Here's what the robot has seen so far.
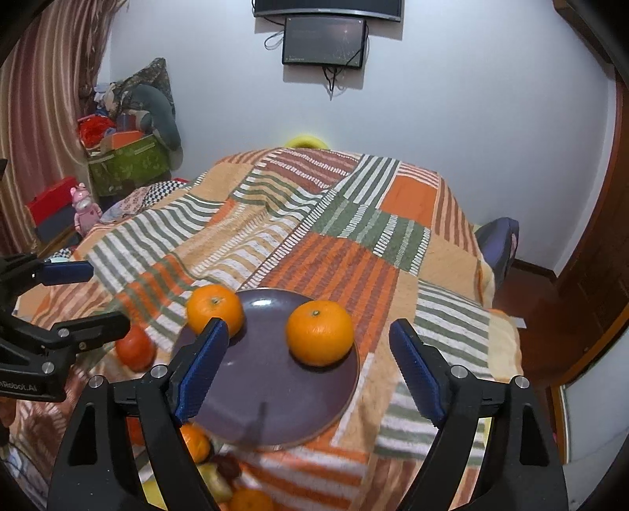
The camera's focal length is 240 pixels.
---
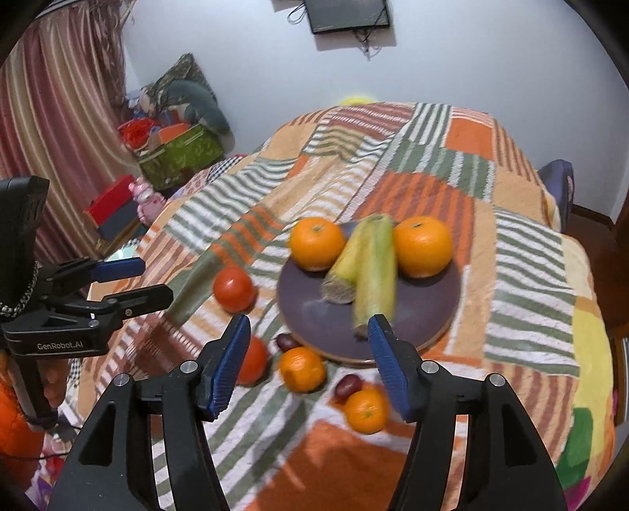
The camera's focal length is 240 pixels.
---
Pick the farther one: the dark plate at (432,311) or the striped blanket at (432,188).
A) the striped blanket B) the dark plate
A) the striped blanket
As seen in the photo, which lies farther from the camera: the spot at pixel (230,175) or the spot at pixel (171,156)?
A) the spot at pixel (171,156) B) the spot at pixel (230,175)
A) the spot at pixel (171,156)
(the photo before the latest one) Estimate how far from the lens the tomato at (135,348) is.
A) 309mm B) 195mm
B) 195mm
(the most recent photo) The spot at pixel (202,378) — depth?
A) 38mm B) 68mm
B) 68mm
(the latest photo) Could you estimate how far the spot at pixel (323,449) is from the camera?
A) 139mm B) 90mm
A) 139mm
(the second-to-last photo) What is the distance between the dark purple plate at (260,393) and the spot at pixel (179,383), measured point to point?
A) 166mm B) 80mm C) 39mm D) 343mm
A) 166mm
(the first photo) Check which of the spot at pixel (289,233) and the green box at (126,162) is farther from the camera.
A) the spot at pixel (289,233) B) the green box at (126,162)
B) the green box at (126,162)
